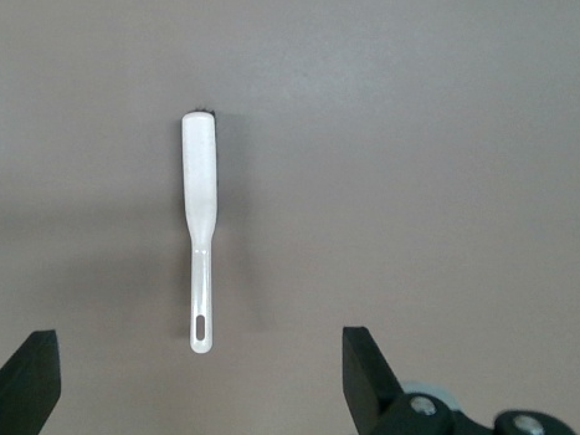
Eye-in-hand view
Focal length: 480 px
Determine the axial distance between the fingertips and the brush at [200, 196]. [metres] 0.414
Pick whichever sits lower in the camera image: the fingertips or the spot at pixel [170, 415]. the spot at pixel [170, 415]
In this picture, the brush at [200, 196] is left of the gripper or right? left
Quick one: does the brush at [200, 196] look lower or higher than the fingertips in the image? higher
